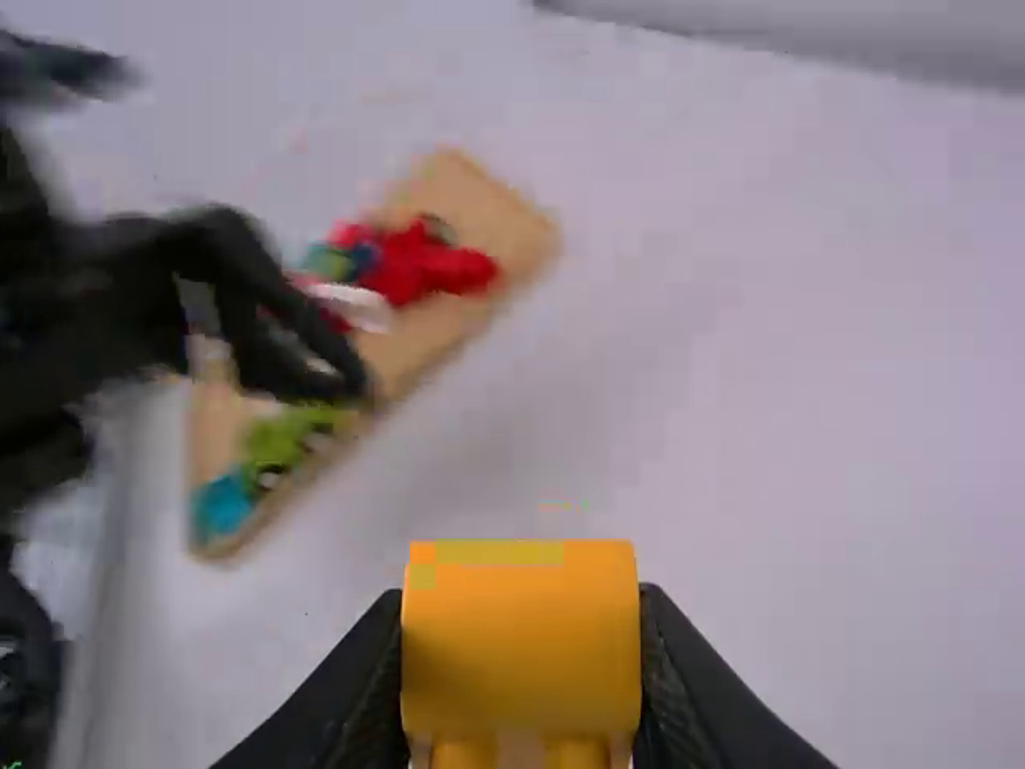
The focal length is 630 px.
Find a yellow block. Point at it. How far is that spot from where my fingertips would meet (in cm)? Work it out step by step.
Where the fingertips would meet: pixel (519, 622), depth ≈ 9.5 cm
Yellow block: pixel (521, 632), depth ≈ 8.3 cm
Forward = object depth − fingertip depth = 8.3 − 9.5 = -1.2 cm
Right of the fingertips ≈ 0.0 cm
Down from the fingertips ≈ -0.3 cm
Total distance = √(forward² + right² + down²) = √((-1.2)² + 0.0² + (-0.3)²) = 1.2 cm
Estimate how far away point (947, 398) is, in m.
0.25
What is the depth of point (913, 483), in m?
0.24
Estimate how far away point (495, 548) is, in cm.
9.1
